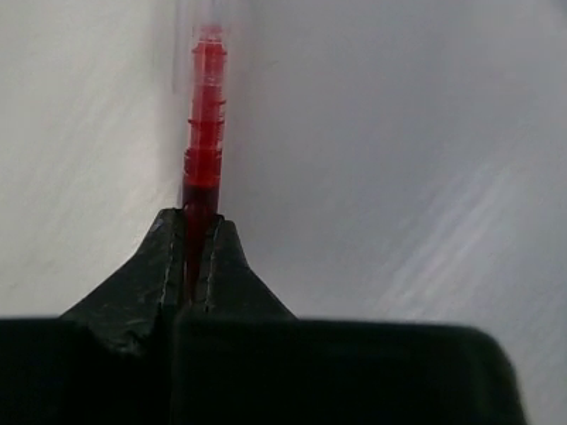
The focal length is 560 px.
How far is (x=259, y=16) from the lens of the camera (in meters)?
0.14

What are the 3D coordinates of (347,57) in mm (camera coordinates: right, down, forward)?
(16, -40, 142)

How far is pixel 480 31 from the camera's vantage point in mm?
140

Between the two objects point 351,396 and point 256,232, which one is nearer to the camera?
point 351,396

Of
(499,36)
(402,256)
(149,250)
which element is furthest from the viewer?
(402,256)

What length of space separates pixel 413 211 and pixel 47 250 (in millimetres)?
108

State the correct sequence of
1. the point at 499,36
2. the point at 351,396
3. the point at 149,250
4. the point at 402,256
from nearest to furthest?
the point at 351,396, the point at 149,250, the point at 499,36, the point at 402,256

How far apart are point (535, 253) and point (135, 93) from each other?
0.12 metres

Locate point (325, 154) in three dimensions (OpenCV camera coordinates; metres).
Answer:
(0.011, -0.016, 0.151)

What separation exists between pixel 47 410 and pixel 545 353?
0.16 metres

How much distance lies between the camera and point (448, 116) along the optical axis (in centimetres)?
14.7

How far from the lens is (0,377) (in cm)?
3.2

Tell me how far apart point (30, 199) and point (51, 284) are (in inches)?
1.10

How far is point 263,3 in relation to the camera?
0.14 meters

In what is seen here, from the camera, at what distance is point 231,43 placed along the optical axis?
141 mm

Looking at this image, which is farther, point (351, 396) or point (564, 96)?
point (564, 96)

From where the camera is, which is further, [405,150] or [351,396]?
[405,150]

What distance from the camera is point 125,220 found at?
159 millimetres

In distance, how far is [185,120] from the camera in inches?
5.84

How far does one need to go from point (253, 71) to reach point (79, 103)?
0.161 ft

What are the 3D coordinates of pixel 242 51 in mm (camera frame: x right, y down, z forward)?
(-11, -42, 141)

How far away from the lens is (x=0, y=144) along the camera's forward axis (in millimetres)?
151
